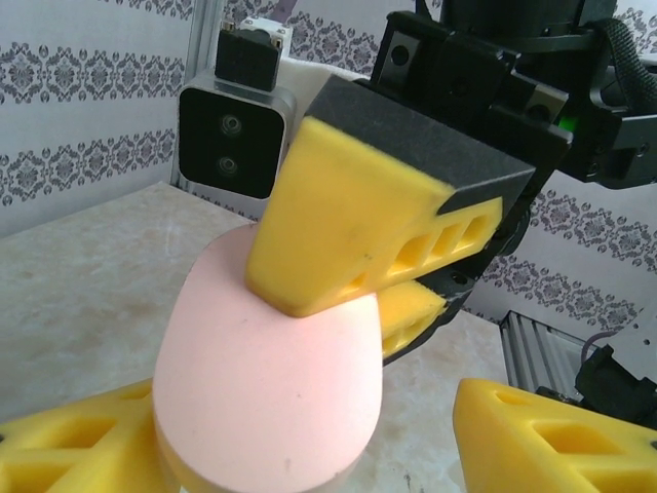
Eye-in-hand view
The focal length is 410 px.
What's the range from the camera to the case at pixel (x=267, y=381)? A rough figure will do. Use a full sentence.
The camera is separated from the case at pixel (x=267, y=381) by 7 cm.
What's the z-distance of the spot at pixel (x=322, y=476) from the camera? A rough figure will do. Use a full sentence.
By my estimate, the spot at pixel (x=322, y=476) is 6 cm from the camera.
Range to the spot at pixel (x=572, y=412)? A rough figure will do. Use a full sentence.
Seen from the camera, the spot at pixel (x=572, y=412) lies at a depth of 7 cm.
